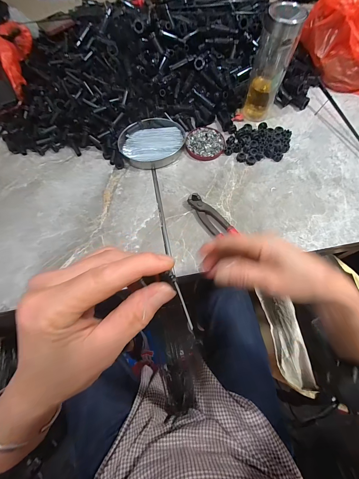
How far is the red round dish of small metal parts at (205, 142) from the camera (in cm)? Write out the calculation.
Edges: (185, 144), (225, 144)
Real span: about 8.7 cm
Span in pixels = 225 - 185 = 40 px
Focal length: about 220 px
Depth = focal length * real span / span in pixels = 220 * 8.7 / 40 = 47.8 cm
